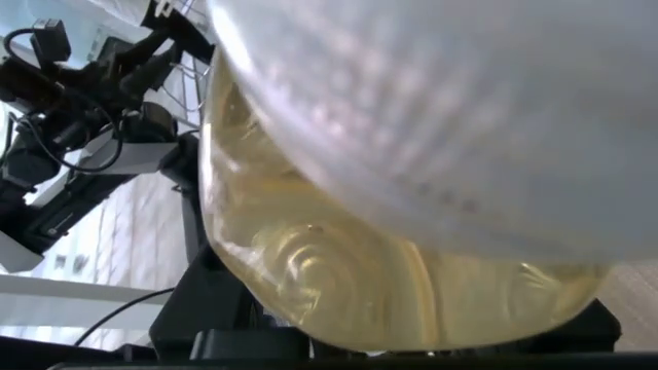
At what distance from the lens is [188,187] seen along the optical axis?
0.565 metres

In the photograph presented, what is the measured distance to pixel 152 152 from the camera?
515 millimetres

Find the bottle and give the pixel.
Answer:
[412, 206]
